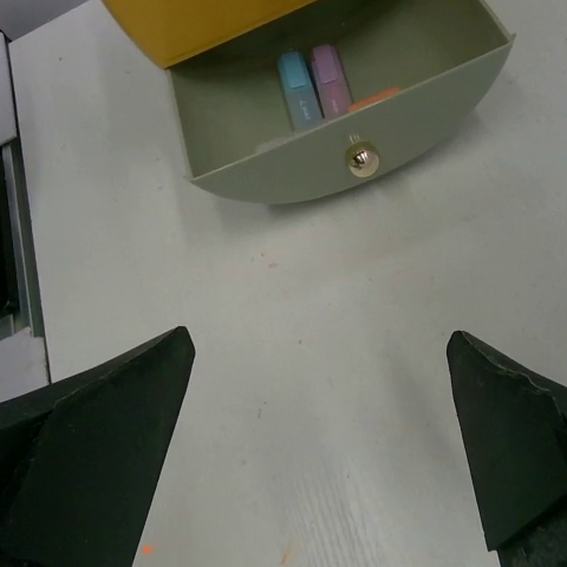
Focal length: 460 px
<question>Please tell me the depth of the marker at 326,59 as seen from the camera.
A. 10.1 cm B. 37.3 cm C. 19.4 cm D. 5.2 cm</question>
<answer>B.</answer>
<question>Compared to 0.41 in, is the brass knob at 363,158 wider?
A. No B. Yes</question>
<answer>B.</answer>
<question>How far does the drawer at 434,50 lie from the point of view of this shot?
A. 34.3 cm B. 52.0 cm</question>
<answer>A.</answer>
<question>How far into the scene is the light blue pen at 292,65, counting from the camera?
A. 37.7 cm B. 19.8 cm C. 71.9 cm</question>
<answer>A.</answer>
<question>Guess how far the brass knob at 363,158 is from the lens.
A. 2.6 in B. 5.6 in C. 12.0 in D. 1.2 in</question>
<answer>C.</answer>
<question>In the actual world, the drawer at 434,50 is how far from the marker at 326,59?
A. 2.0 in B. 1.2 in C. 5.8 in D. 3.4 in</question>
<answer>D.</answer>
